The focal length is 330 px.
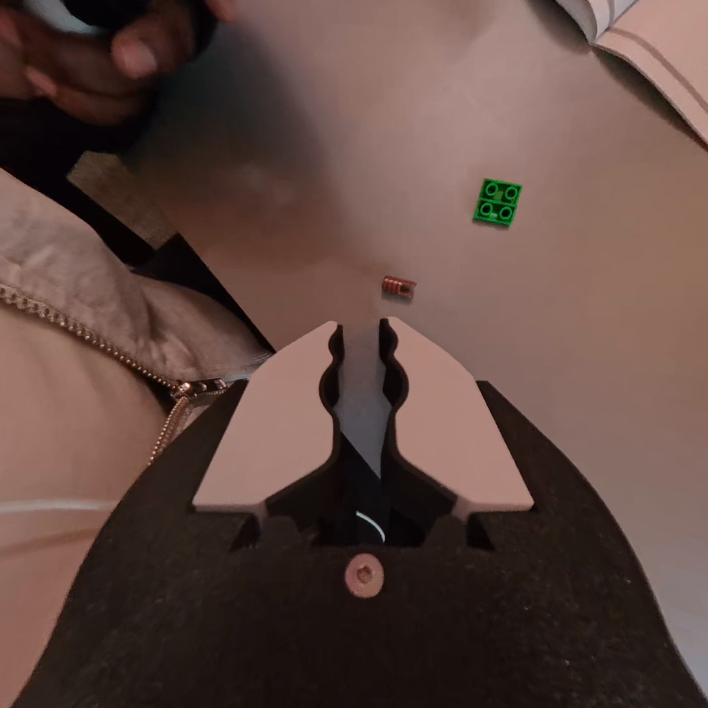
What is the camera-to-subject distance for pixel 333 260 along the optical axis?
152mm

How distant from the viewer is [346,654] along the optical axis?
0.042 meters

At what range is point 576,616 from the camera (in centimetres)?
4.4

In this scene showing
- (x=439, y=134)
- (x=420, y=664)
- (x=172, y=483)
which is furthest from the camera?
(x=439, y=134)

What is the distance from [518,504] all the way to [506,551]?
0.033ft

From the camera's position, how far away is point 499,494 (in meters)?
0.064

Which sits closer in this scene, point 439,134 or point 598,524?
point 598,524

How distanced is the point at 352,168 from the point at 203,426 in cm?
12.9

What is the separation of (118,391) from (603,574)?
157 mm

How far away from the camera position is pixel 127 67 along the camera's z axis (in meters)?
0.110

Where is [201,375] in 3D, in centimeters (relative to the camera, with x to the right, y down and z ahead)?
(-7.7, 1.1, 17.1)

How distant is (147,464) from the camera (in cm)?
12.8

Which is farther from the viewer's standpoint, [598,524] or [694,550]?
[694,550]

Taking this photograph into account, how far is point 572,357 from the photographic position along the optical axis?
5.31 inches

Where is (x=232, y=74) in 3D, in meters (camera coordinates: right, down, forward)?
(-0.058, -0.134, 0.157)

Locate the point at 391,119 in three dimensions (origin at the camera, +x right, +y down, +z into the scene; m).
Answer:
(0.017, -0.106, 0.145)

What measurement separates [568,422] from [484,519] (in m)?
0.102

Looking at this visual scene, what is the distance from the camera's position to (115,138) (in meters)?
0.158

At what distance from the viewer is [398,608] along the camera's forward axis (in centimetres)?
4.6

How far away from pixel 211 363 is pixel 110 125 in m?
0.114

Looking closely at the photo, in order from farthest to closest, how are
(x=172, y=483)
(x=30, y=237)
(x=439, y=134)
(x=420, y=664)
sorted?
(x=439, y=134), (x=30, y=237), (x=172, y=483), (x=420, y=664)

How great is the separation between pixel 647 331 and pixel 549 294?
42mm

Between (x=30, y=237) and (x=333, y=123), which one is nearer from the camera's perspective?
(x=30, y=237)
